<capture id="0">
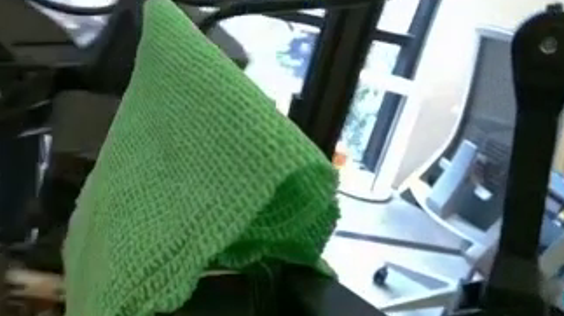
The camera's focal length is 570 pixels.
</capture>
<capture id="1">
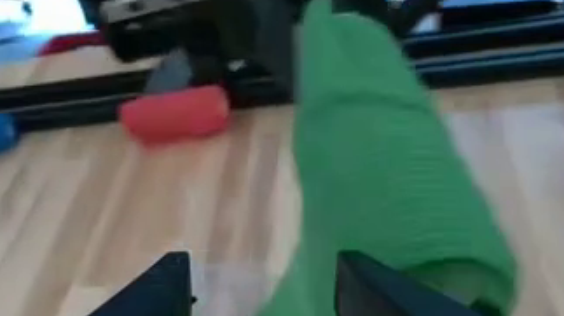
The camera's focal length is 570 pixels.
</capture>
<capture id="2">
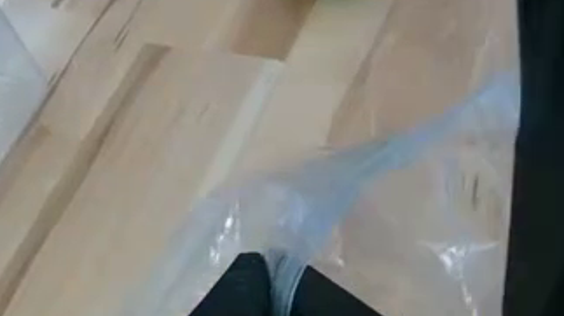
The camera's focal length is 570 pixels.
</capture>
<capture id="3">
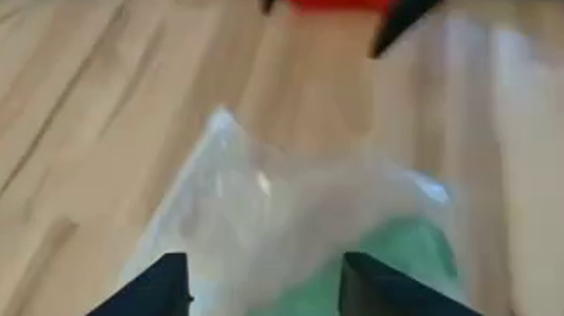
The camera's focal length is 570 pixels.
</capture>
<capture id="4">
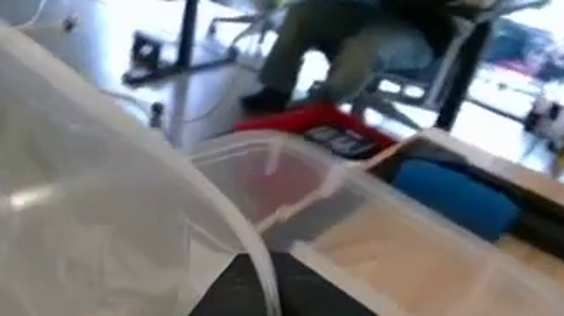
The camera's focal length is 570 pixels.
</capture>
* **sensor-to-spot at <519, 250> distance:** 0.57 m
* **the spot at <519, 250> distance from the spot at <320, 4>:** 2.12 m
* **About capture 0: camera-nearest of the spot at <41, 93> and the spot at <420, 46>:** the spot at <41, 93>
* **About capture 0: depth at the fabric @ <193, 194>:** 0.10 m
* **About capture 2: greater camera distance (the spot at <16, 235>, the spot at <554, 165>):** the spot at <16, 235>
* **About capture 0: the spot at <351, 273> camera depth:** 2.45 m
